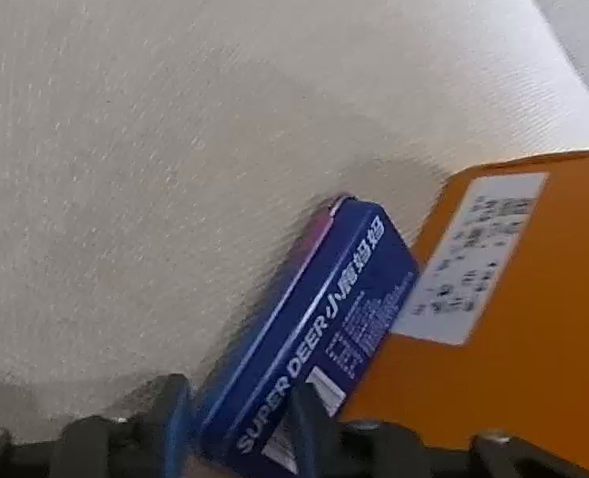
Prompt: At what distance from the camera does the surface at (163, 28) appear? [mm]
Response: The surface at (163, 28) has a depth from the camera of 166 mm.

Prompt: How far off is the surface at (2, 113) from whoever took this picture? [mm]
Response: The distance from the camera to the surface at (2, 113) is 141 mm.

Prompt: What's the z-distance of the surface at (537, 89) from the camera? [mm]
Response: In this image, the depth of the surface at (537, 89) is roughly 273 mm.

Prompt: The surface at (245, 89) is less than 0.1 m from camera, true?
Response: No

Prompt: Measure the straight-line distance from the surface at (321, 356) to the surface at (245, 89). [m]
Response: Between the surface at (321, 356) and the surface at (245, 89), the distance is 0.084 m.

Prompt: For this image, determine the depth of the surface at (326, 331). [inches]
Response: The z-distance from the camera to the surface at (326, 331) is 6.5 in.

